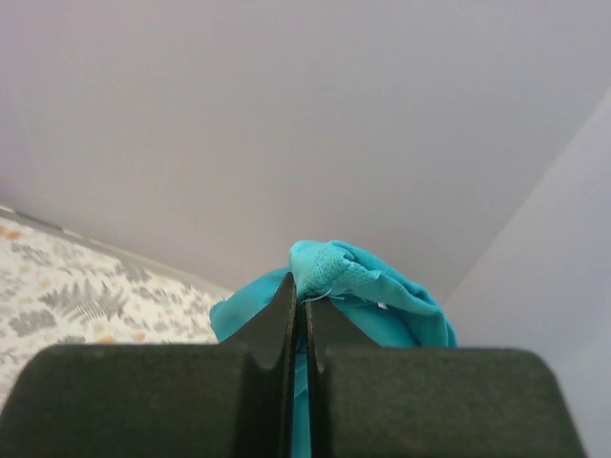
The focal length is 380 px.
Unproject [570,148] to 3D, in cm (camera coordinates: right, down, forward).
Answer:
(32.3, -10.4, 45.3)

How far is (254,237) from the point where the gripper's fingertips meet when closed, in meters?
0.548

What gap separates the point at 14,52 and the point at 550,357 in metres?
0.828

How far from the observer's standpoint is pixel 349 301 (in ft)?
0.412

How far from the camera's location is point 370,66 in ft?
1.508

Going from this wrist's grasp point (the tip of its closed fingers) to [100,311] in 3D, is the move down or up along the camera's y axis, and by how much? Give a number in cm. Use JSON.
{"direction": "down", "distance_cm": 12.9}

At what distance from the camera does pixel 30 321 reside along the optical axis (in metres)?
0.663

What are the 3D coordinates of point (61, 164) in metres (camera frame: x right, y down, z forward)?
(-0.464, -0.130, 0.704)

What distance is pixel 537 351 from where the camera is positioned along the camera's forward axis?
391 millimetres

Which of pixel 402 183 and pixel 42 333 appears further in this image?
pixel 42 333

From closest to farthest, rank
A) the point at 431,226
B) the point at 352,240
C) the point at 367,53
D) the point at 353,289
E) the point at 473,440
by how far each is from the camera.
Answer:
the point at 473,440 < the point at 353,289 < the point at 367,53 < the point at 431,226 < the point at 352,240

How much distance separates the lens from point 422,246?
1.995 feet

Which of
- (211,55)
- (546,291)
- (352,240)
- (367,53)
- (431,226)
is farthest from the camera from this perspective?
(352,240)

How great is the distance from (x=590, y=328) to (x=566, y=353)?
0.112ft

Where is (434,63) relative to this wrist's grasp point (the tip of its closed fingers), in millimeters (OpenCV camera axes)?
(154, -220, 291)

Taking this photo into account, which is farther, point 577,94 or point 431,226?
point 431,226

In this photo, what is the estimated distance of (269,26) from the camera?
461mm

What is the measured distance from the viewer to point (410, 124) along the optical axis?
491mm

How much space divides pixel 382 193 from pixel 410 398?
54.8cm

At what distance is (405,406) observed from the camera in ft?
0.100

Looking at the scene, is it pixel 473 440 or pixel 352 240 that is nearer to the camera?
pixel 473 440

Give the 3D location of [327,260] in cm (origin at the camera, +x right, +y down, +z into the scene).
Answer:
(0.7, 0.8, 11.5)

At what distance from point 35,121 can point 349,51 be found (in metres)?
0.564

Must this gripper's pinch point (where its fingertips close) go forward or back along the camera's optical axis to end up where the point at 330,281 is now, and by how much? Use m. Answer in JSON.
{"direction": "back", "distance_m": 0.035}

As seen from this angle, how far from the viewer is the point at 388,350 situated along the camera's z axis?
3.4 centimetres

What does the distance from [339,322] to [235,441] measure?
0.198 feet

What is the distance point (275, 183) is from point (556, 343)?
42.3cm
